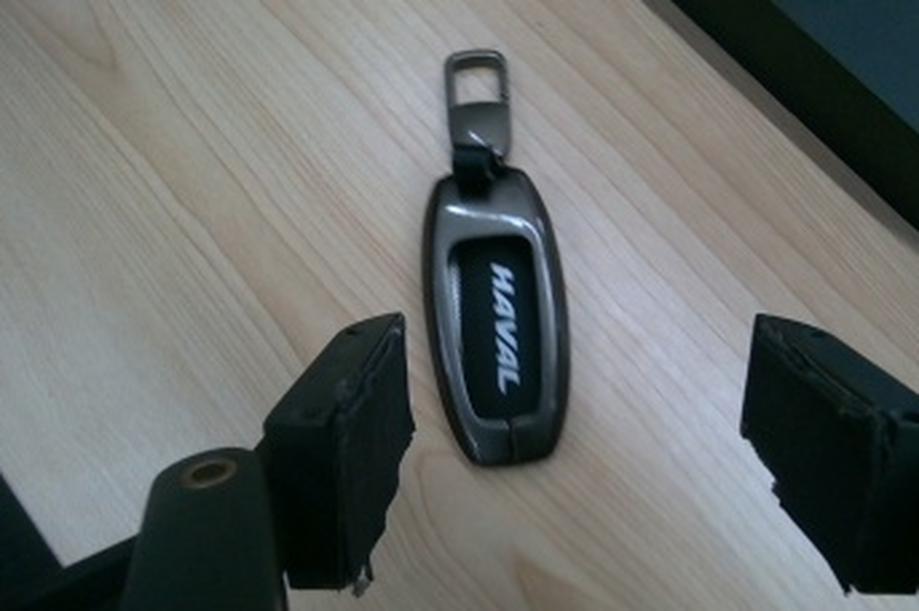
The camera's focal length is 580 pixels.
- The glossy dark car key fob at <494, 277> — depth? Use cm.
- Depth: 16.9 centimetres.
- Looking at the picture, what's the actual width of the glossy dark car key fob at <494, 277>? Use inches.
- roughly 1.5 inches
